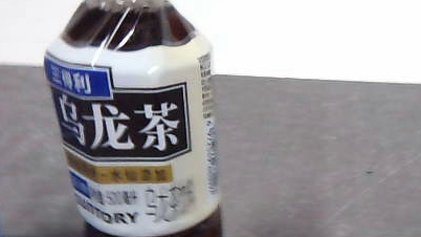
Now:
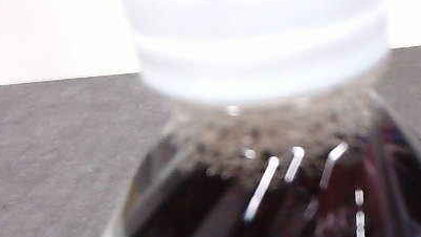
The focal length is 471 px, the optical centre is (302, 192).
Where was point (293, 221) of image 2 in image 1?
moved
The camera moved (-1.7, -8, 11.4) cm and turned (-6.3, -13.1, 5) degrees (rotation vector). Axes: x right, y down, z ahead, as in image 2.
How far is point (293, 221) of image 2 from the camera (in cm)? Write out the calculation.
Match in image 1: it moved, so can't triangulate
Depth by eye ≈ 14.5 cm
